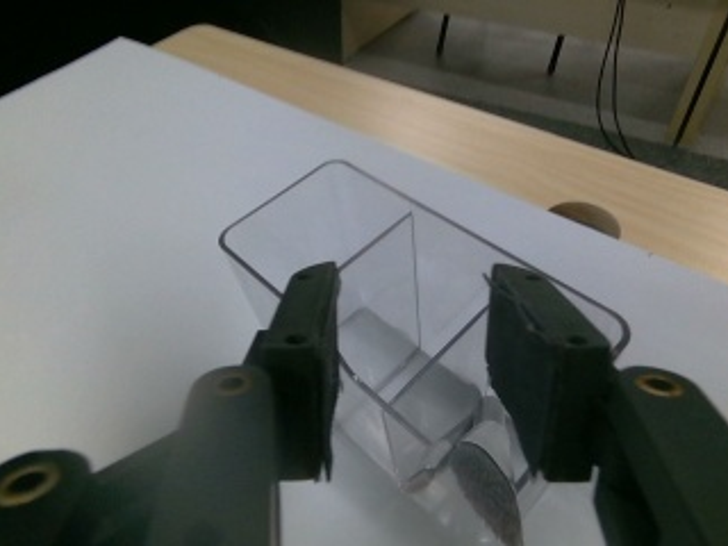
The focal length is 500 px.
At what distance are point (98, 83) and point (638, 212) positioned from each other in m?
0.505

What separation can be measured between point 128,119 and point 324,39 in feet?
3.204

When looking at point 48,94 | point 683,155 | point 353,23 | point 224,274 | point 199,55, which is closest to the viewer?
point 224,274

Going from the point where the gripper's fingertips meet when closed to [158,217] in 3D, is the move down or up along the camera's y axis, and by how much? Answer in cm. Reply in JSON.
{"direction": "up", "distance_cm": 4.6}

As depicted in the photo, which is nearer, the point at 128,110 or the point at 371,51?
the point at 128,110

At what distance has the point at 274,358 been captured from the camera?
0.243 ft

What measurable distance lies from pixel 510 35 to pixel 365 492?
1.950 metres

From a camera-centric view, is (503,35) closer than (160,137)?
No

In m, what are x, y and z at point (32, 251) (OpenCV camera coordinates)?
(-0.231, -0.015, 0.345)

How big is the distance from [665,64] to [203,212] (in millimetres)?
1717

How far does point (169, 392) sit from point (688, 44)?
1381 millimetres

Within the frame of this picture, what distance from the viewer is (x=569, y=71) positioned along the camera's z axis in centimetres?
160.6

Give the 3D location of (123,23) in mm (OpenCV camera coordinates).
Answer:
(-433, -450, 889)

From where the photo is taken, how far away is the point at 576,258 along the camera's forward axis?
0.279 meters

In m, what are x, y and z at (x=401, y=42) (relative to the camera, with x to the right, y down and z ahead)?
(0.145, -0.888, 1.891)

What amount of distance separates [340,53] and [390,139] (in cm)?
106.0

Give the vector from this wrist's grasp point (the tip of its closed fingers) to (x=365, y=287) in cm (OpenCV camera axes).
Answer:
(-1.0, 0.0, 8.0)

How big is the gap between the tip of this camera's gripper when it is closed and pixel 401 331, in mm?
126

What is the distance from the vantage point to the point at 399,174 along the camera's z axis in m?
0.348

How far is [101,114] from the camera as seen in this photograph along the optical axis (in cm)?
45.7

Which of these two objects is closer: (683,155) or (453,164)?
(453,164)

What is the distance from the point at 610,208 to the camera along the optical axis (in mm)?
334

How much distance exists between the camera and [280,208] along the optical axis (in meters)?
0.194

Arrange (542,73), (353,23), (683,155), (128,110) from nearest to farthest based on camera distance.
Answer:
(128,110) → (683,155) → (542,73) → (353,23)

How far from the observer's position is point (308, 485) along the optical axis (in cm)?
21.8

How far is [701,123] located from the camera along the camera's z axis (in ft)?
4.193

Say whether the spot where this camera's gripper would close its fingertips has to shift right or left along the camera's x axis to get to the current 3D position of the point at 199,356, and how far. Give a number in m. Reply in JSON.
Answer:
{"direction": "left", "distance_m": 0.100}
